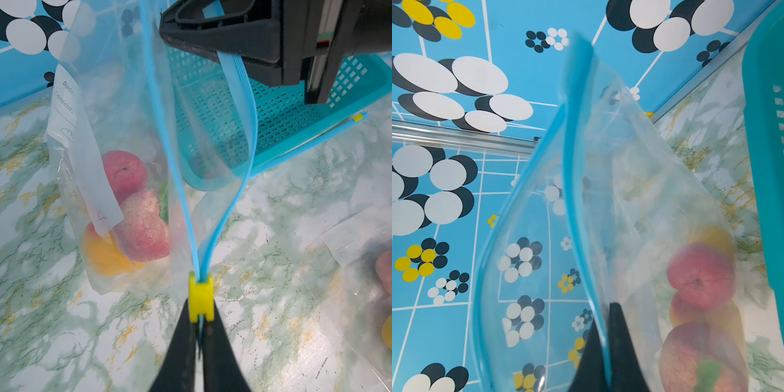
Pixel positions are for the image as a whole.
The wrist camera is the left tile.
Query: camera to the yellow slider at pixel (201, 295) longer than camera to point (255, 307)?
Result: no
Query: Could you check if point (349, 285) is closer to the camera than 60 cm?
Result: yes
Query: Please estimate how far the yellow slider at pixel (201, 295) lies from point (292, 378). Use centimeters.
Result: around 30.8 cm
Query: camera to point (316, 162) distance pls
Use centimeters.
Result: around 38.9 cm
